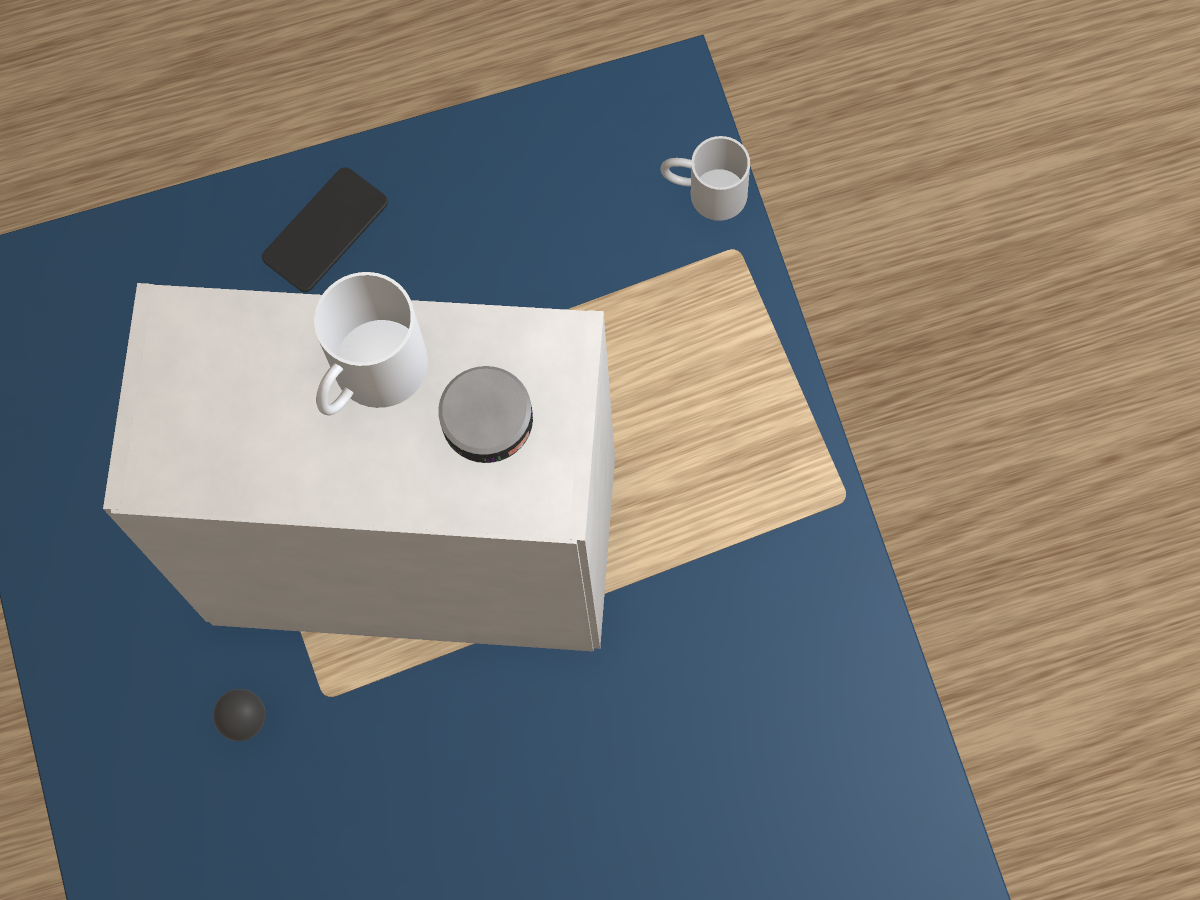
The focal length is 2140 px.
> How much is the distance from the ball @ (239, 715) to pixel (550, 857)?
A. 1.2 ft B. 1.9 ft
A.
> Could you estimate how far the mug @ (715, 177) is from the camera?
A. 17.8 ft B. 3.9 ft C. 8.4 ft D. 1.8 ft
C.
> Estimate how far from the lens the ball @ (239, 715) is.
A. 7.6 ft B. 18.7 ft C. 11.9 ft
A.
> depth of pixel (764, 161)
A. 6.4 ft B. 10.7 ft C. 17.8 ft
B.
